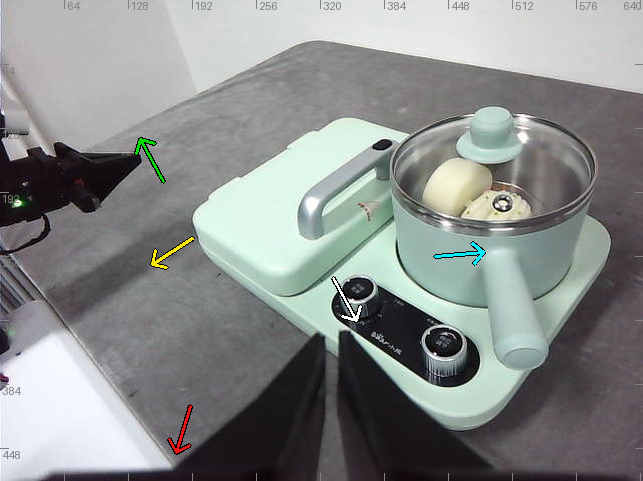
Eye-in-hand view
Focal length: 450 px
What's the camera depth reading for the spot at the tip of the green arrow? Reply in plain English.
I'd say 82.5 centimetres.
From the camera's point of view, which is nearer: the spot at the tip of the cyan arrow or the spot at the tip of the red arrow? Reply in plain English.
It's the spot at the tip of the cyan arrow.
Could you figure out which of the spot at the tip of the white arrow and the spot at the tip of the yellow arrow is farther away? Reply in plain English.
The spot at the tip of the yellow arrow.
